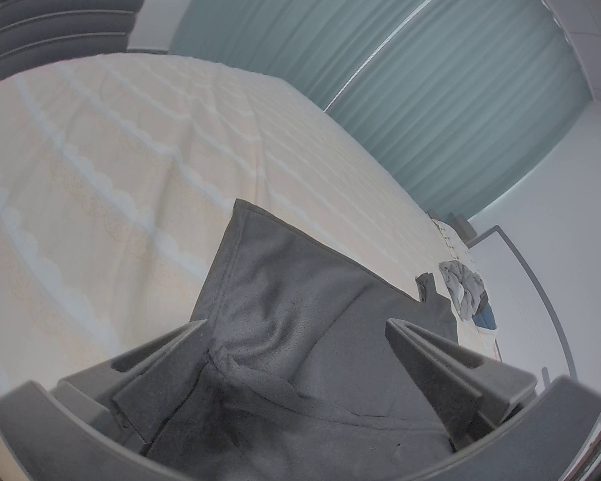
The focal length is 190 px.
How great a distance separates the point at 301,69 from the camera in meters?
1.117

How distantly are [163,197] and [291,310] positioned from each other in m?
0.145

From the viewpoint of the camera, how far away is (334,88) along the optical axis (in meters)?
1.165

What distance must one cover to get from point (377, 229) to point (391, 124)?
1300 mm

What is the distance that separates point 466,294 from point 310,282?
0.707m

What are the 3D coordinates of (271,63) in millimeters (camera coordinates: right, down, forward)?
(-218, -1373, 1128)

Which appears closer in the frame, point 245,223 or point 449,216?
point 245,223

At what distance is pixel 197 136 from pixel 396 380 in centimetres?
39.1

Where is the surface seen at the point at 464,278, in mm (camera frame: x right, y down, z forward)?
(628, 151, 594)

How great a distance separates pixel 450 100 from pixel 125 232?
184.5cm

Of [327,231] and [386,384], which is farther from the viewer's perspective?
[327,231]

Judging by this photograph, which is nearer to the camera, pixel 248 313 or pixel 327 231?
pixel 248 313

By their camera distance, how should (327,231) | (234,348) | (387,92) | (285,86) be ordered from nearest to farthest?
1. (234,348)
2. (327,231)
3. (285,86)
4. (387,92)

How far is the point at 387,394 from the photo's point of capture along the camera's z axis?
16.7cm

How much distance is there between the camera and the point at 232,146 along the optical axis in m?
0.242

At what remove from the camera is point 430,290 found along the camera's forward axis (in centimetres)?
38.8

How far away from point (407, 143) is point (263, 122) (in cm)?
141.8

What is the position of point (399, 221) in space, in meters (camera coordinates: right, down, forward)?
(0.319, -0.060, 0.581)

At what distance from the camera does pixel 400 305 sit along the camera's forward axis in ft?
0.932

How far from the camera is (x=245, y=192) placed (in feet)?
0.691

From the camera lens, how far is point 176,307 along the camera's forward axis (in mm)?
111

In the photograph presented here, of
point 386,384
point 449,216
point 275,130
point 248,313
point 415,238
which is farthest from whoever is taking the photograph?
point 449,216

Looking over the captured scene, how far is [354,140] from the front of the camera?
1015mm
